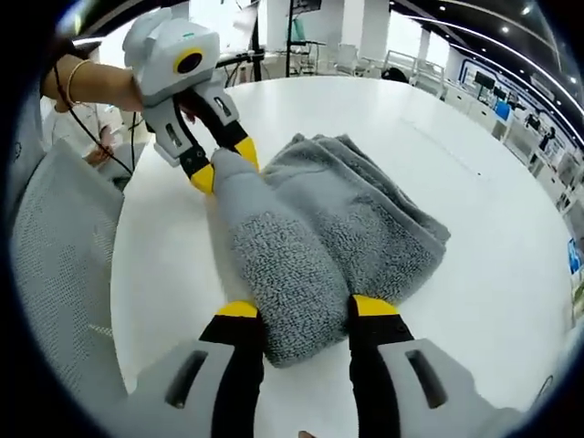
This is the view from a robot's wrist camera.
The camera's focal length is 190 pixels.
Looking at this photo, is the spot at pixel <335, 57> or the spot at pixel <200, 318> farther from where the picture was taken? spot at pixel <335, 57>
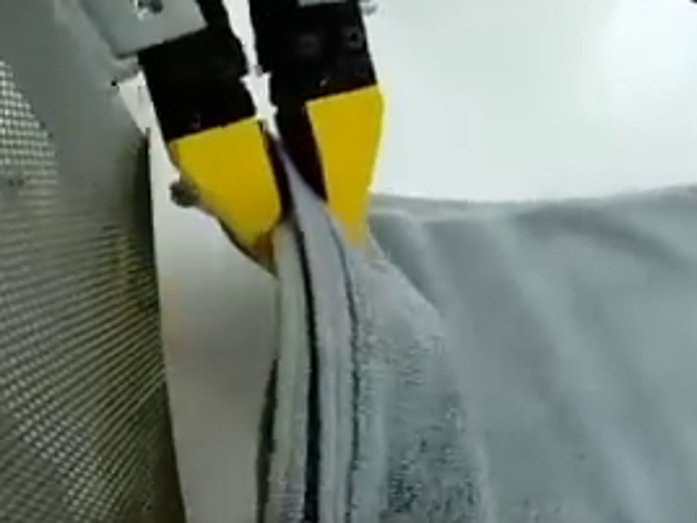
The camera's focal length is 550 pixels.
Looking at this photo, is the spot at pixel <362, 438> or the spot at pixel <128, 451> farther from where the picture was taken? spot at pixel <128, 451>
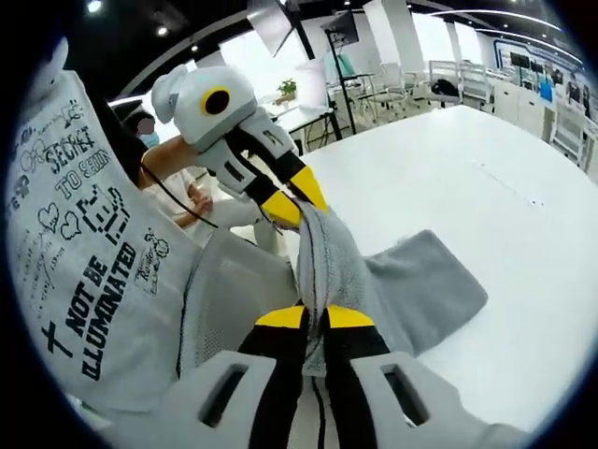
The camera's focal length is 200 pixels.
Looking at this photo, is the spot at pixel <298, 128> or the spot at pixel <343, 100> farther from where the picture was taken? spot at pixel <343, 100>
